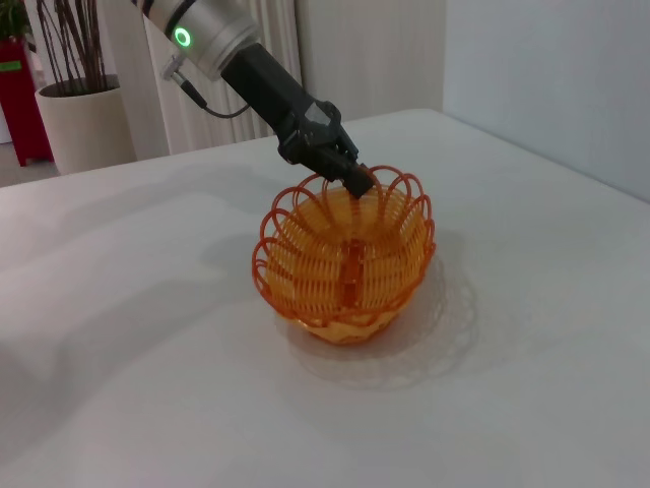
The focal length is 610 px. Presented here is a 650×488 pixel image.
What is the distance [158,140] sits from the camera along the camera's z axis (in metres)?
1.586

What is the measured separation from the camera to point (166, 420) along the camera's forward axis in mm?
353

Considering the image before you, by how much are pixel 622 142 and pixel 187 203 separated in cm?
42.0

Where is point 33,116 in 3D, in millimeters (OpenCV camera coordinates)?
(-1173, -506, 2442)

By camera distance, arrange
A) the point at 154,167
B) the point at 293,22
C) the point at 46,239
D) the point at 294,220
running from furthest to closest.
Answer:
the point at 293,22 → the point at 154,167 → the point at 46,239 → the point at 294,220

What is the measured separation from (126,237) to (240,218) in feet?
0.345

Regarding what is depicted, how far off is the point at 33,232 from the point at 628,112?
56.1 centimetres

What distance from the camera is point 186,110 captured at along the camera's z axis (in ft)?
4.984

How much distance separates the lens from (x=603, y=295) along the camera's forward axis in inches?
16.87

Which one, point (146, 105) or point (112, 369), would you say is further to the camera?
point (146, 105)

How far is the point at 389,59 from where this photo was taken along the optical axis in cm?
109.9

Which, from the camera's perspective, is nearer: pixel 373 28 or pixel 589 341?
pixel 589 341

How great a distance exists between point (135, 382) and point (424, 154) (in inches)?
17.17

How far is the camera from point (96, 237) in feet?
1.889

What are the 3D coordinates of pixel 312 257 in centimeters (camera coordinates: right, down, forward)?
(-1.4, 0.9, 45.1)

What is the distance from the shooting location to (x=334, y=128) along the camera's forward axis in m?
0.444

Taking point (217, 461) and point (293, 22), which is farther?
point (293, 22)

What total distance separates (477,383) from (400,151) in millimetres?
405

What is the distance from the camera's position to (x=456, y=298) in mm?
439

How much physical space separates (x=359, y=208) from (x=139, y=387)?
0.202 m

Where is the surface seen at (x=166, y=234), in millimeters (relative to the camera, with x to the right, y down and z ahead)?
(-153, -10, 571)

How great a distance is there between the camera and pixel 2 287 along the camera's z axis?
1.659 ft

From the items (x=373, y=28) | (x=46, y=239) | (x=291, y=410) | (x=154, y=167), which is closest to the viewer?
(x=291, y=410)
